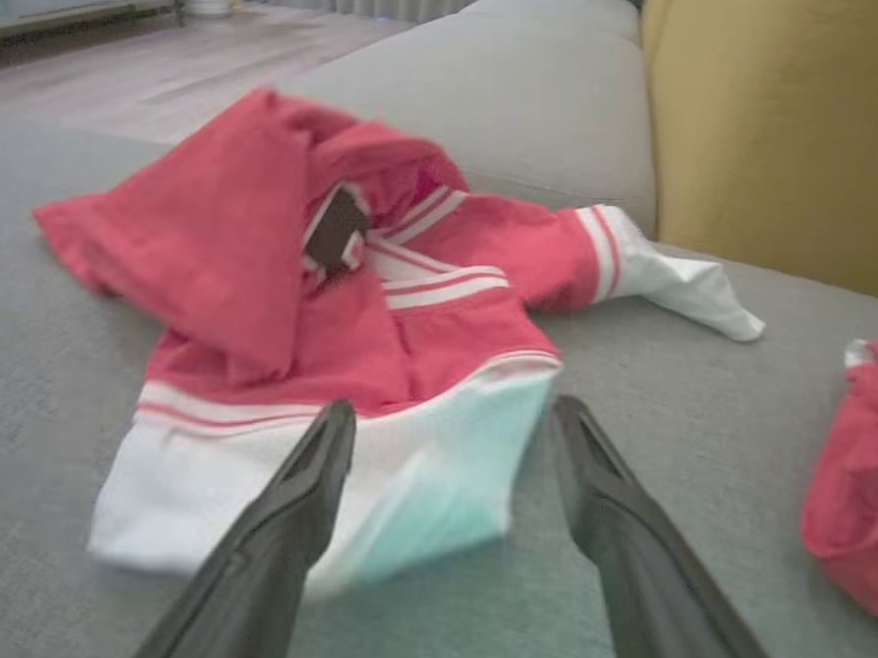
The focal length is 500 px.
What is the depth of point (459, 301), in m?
0.225
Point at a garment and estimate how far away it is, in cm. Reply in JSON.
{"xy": [402, 336], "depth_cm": 22.1}
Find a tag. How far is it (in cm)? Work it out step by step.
Position in the image: (340, 222)
Opposite edges: (327, 278), (345, 183)
Size in pixels = sqrt((345 - 327)^2 + (278 - 183)^2) = 97 px
True size ≈ 4.3 cm
Depth = focal length * true size / size in pixels = 500 * 4.3 / 97 = 22.2 cm
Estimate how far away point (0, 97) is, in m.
1.579
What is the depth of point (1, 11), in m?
1.748
